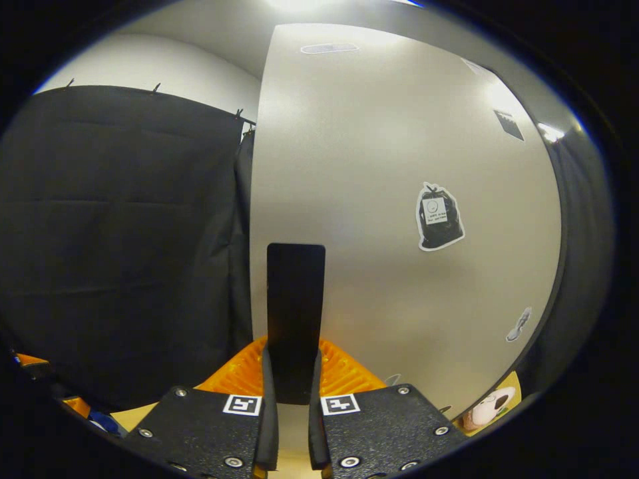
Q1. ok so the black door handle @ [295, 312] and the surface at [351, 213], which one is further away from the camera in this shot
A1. the surface at [351, 213]

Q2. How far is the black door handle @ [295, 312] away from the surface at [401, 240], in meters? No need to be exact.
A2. 0.11 m

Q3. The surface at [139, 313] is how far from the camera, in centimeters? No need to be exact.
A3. 52 cm

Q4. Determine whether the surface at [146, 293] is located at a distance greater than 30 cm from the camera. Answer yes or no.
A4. yes

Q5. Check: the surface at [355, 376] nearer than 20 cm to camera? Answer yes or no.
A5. yes

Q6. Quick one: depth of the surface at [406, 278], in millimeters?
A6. 170 mm

